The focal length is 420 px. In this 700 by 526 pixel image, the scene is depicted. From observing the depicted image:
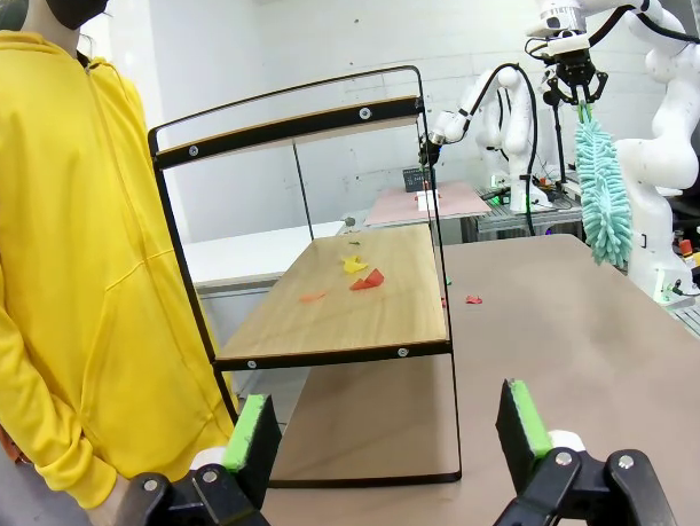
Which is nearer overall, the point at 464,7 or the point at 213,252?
the point at 213,252

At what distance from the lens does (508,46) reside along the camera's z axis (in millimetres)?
3137

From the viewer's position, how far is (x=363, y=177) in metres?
3.63

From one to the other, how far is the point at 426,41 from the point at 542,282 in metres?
3.15

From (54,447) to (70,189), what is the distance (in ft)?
0.98

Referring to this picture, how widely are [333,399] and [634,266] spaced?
31.75 inches

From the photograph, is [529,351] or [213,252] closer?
[529,351]

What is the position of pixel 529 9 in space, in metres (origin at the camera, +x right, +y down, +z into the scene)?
(1.594, -2.274, 2.979)

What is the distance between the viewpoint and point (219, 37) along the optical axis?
2.40 m

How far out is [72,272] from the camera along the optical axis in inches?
16.52

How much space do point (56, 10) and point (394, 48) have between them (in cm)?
335.0

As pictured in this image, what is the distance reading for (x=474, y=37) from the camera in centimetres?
315.2

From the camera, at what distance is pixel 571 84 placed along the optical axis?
0.67 meters

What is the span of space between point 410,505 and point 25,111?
1.905 feet

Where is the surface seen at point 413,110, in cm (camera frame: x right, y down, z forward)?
(4.1, -10.0, 25.7)

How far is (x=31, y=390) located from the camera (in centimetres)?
33.8

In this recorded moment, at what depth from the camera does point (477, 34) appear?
3.14 meters

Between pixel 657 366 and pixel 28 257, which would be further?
pixel 657 366

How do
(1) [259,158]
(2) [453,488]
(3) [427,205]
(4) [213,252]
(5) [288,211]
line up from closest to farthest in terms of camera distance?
(2) [453,488], (4) [213,252], (3) [427,205], (1) [259,158], (5) [288,211]

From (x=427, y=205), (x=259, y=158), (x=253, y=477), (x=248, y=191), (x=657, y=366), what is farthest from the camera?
(x=259, y=158)

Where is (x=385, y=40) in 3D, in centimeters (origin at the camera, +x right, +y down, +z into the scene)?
(30.3, -192.9, 324.2)

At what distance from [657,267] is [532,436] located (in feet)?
3.19

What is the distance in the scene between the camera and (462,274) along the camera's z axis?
87.4 cm
